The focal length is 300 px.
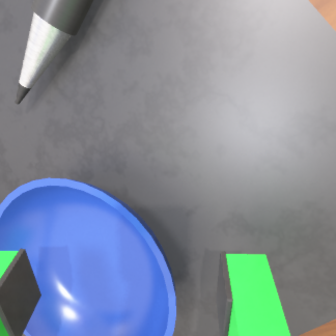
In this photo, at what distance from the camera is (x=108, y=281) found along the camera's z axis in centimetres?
14.9

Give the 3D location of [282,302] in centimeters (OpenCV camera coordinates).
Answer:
(4.8, 5.6, 12.3)

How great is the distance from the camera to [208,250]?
13.0 centimetres

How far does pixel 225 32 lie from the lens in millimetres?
109

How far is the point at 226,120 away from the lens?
4.55 inches

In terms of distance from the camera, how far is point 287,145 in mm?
109

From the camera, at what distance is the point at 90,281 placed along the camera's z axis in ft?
0.504

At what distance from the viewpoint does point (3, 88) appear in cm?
15.2

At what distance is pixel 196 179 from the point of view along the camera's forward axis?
125 millimetres

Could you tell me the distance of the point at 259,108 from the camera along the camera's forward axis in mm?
110
